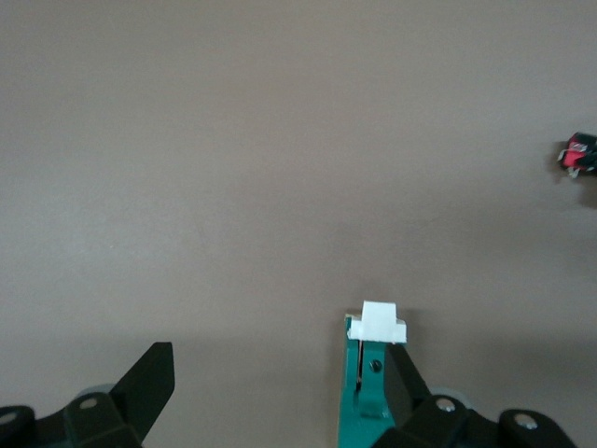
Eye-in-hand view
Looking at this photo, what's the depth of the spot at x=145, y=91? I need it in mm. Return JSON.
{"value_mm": 346}
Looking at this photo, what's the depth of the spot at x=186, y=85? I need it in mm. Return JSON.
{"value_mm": 342}
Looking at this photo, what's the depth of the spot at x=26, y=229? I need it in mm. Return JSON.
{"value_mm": 336}
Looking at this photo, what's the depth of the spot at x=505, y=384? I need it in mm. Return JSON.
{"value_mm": 278}
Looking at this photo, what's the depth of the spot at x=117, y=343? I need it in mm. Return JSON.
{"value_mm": 312}
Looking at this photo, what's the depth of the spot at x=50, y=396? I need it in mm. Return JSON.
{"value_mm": 311}
